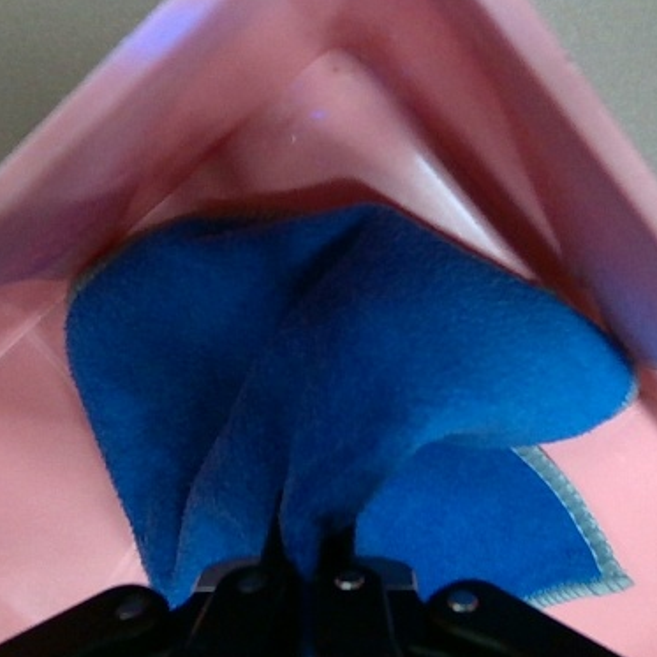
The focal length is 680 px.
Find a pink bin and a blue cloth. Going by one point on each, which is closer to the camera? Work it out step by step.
Pink bin: at (353, 53), depth ~ 16.5 cm
Blue cloth: at (337, 365), depth ~ 14.0 cm
Depths: 14.0 < 16.5
Answer: blue cloth
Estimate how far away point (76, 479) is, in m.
0.193
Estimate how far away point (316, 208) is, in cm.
17.7
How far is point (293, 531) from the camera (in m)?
0.132
